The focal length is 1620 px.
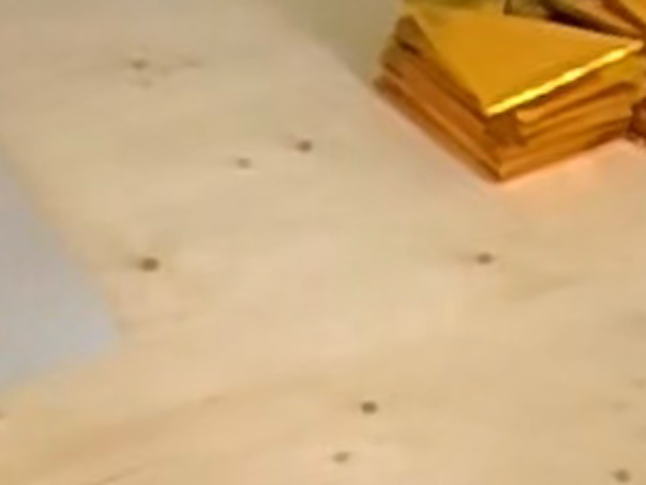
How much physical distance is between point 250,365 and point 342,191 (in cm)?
12.3

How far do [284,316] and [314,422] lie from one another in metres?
0.062

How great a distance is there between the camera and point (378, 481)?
0.596m

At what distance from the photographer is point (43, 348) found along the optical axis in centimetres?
64.4

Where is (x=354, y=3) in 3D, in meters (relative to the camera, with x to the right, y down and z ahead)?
(0.017, -0.127, 0.865)

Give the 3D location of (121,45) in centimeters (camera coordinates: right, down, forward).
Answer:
(-9.9, -9.8, 82.1)

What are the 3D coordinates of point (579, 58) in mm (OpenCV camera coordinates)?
(114, -82, 719)

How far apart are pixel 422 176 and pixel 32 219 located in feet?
0.575

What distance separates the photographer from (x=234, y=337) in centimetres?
65.4

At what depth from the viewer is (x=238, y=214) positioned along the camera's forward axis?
71.8cm

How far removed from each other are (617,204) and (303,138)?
5.91 inches

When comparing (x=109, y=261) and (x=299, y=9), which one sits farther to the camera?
(x=299, y=9)

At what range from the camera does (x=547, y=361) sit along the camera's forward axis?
0.652 meters

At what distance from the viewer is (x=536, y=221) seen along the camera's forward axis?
0.722 m

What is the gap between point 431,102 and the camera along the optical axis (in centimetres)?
76.5

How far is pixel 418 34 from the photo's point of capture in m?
0.760

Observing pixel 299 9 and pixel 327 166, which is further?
pixel 299 9

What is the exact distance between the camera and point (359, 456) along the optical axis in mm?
605

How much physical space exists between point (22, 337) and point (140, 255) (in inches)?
2.69

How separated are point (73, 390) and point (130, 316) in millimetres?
45
